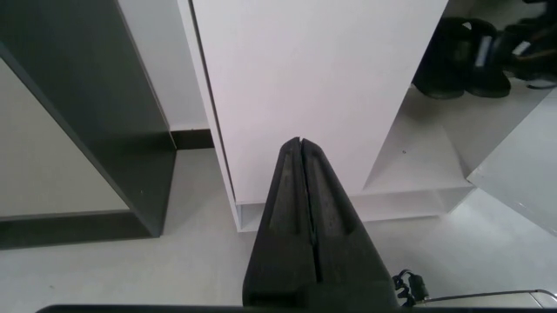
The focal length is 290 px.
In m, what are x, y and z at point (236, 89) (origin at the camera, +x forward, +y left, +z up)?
(0.319, 0.048, 0.080)

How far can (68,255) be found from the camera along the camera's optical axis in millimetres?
570

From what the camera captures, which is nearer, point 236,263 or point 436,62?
point 436,62

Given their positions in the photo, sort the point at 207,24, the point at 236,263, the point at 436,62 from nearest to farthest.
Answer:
the point at 207,24 < the point at 436,62 < the point at 236,263

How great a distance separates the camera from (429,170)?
0.53 meters

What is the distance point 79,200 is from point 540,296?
0.84m

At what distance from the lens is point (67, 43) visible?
0.34m

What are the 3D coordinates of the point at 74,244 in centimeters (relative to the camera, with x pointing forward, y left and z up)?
(58.1, 42.2, -17.3)

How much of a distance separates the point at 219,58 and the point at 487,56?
364 mm

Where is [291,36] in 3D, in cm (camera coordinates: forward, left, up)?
(27.9, -1.3, 12.2)

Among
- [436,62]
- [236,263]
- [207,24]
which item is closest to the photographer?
[207,24]

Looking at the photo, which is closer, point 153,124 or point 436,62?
point 436,62

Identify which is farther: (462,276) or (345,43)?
(462,276)

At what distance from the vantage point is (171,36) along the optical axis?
1.723ft

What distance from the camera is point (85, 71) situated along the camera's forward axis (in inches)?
14.72

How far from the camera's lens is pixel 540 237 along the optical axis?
1.988 ft

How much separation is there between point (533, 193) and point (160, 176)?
2.241ft

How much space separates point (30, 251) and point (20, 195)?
0.23 metres

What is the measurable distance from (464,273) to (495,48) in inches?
16.61

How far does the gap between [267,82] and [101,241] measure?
0.51 metres

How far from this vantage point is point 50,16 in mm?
318

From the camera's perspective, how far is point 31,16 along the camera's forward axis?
0.954ft

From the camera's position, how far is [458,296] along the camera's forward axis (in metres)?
0.53
